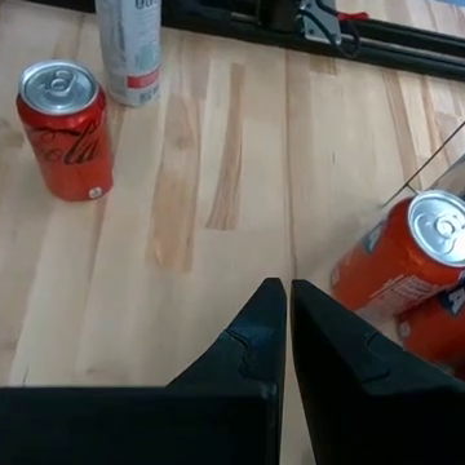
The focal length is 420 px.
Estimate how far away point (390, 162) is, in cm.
51.0
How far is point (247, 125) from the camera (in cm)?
48.8
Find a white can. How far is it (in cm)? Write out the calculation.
Pixel: (119, 47)
Edges: (102, 53), (159, 53)
Span in the image = 159 - 102 = 57 px
Actual span: about 5.4 cm
Depth = focal length * actual span / span in the image = 420 * 5.4 / 57 = 39.8 cm
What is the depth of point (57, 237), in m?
0.38
